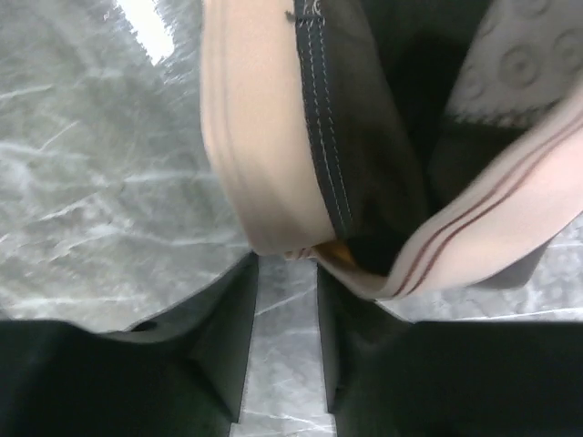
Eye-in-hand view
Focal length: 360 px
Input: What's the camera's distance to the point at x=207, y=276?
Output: 153 millimeters
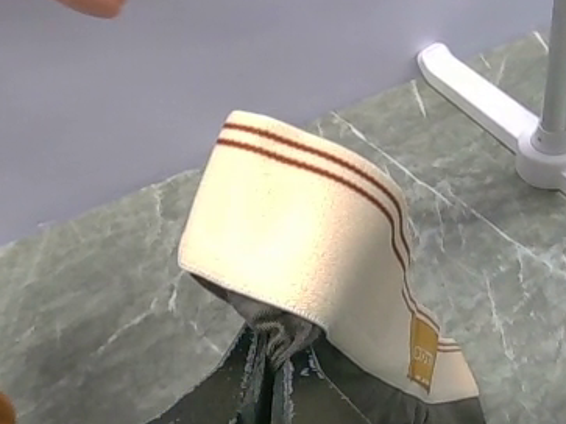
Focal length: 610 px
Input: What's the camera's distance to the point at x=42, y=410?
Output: 438 millimeters
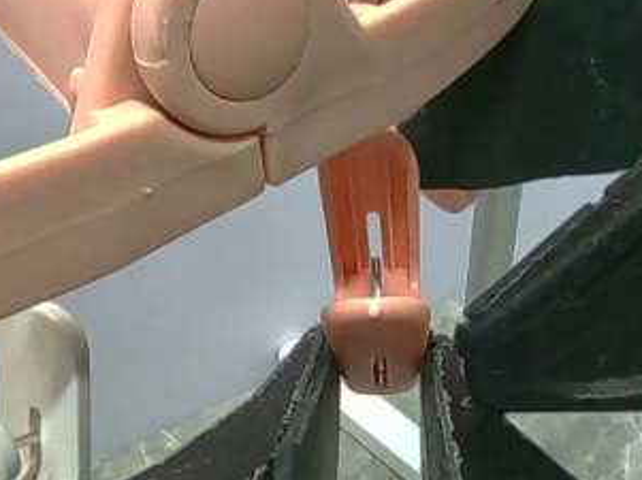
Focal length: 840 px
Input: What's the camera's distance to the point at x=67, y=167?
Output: 85 millimeters
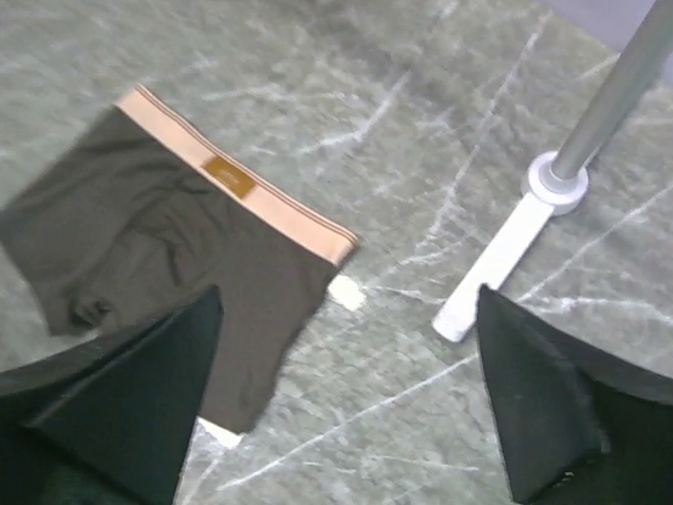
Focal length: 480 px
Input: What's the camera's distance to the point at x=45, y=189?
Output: 513 millimeters
